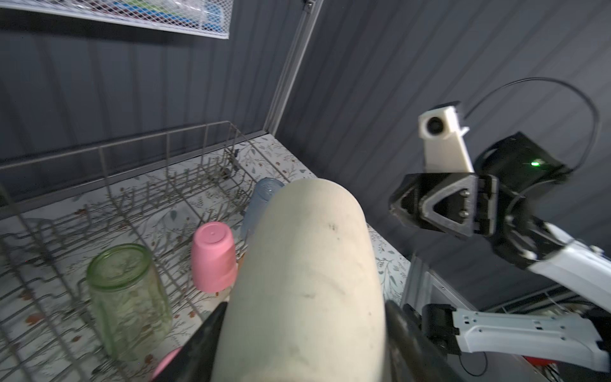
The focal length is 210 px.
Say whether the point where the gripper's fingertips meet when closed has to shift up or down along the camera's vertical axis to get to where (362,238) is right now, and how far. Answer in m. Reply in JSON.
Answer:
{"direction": "up", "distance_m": 0.030}

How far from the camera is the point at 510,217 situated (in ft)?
0.931

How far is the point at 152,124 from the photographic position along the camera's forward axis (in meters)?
0.512

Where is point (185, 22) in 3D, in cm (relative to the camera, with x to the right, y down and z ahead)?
(-17.6, -23.1, 31.3)

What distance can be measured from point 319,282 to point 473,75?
26.32 inches

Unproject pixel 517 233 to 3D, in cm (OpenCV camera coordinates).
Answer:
(28.2, 5.2, 28.4)

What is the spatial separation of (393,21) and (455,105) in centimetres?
45.9

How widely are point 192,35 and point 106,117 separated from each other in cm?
23.4

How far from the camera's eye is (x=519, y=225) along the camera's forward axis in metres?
0.282

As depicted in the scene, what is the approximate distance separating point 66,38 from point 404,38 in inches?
26.94

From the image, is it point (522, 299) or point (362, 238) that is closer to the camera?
point (362, 238)

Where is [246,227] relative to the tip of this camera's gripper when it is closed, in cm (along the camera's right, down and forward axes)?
(-12.7, 2.3, 37.2)

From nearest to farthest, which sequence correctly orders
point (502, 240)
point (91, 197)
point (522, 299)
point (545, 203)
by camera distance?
1. point (502, 240)
2. point (91, 197)
3. point (545, 203)
4. point (522, 299)

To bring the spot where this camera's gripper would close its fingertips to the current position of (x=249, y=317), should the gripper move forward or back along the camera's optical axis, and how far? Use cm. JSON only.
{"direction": "back", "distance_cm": 2.5}

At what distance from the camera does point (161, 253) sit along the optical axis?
1.436 feet

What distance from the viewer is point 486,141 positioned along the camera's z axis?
55.2 centimetres

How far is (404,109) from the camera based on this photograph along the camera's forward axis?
2.050ft

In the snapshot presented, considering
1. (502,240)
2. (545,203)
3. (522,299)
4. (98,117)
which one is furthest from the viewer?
(522,299)

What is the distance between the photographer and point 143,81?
17.24 inches

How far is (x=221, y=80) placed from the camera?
585 millimetres

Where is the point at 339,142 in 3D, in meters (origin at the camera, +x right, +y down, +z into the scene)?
(0.121, -0.167, 0.778)

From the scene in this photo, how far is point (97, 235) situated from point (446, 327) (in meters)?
0.710

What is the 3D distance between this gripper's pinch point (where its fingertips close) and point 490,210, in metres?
0.253

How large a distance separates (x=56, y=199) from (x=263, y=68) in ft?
1.903

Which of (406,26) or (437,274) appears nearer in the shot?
(406,26)

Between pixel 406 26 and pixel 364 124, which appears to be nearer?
pixel 406 26

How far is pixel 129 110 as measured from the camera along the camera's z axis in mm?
451
